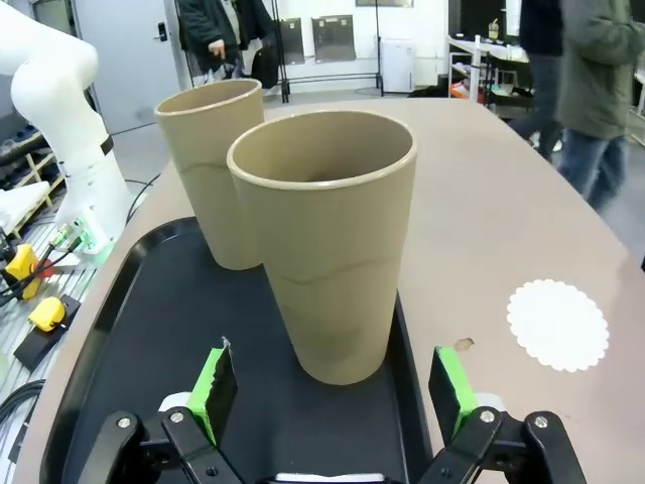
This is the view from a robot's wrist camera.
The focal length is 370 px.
which is deeper the spot at pixel (315, 191) or the spot at pixel (495, 140)
The spot at pixel (495, 140) is the farther one.
Which of the two, the spot at pixel (352, 360) or the spot at pixel (332, 290), is further from the camera?
The spot at pixel (352, 360), I'd say.
I need the actual distance from the spot at pixel (398, 14) to the spot at pixel (495, 140), not the on-screen one.
About 3.559 meters apart.
I want to know how far the spot at pixel (242, 194) is from the camera.
About 0.146 meters from the camera.
Could you tell me how far apart the spot at pixel (242, 194) and the spot at pixel (148, 37) really are?
Around 3.963 meters.
What's the depth to the spot at pixel (398, 14)?
Estimated at 3.168 meters.
how far away is the spot at pixel (148, 37) from the camera in this shot
Estimated at 2.946 meters.
